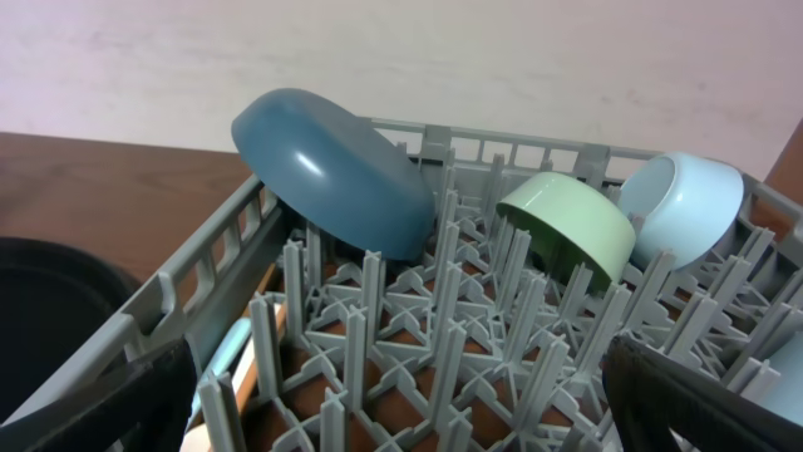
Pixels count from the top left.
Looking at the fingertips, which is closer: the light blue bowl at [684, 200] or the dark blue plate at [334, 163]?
the dark blue plate

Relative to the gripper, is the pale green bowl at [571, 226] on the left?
no

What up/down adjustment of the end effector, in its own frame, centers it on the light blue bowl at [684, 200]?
down: 5.1 cm

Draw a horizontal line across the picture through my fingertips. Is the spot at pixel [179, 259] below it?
no

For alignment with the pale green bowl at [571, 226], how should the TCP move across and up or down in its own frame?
right: 12.5 cm and down: 5.3 cm

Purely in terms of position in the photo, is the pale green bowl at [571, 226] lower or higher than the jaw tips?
higher

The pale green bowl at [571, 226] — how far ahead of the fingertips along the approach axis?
19.7 cm

